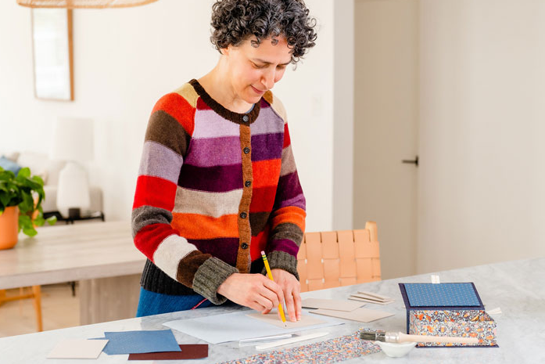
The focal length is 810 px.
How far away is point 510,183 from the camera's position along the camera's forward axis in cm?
450

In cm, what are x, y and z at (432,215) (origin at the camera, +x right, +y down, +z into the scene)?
(97, 20, 496)

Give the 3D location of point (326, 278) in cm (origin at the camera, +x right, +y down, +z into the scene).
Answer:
(16, 28, 233)

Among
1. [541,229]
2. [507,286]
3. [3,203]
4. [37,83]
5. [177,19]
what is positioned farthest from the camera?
[37,83]

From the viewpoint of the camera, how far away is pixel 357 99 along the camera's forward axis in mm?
5420

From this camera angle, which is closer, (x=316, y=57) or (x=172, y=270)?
(x=172, y=270)

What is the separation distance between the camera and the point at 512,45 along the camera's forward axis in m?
4.45

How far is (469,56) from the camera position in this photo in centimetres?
468

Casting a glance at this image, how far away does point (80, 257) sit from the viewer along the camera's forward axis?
297 centimetres

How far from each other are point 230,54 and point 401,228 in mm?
3638

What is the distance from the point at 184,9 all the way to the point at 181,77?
0.44 m

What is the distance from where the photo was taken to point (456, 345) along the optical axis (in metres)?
1.47

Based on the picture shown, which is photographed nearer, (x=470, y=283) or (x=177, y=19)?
(x=470, y=283)

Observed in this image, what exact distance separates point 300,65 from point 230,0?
109 inches

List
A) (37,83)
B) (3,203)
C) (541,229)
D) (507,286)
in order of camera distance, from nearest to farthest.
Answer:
(507,286), (3,203), (541,229), (37,83)

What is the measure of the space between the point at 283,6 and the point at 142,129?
163 inches

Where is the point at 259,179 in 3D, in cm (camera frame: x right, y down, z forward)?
(-3, -1, 186)

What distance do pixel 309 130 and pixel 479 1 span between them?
1.22m

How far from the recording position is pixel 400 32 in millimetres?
5121

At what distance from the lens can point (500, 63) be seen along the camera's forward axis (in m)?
4.52

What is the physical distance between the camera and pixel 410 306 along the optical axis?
1.53 metres

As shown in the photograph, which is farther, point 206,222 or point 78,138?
point 78,138

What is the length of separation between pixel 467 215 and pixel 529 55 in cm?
97
